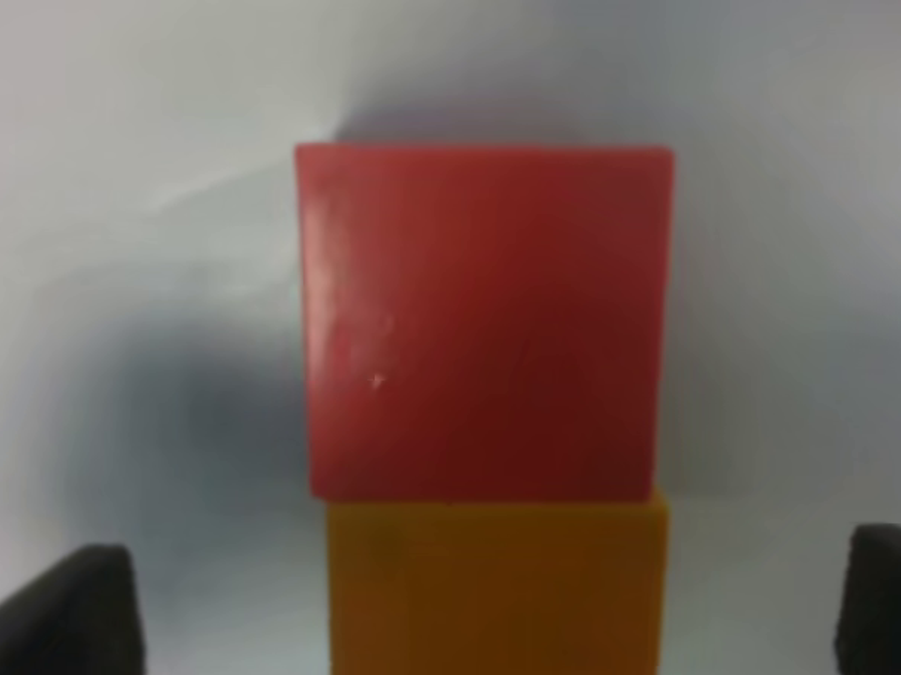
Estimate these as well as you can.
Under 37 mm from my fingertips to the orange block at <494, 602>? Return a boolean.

true

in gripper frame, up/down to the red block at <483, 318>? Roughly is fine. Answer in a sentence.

The gripper's vertical error to the red block at <483, 318>, expressed in its own frame, is 43 mm up.

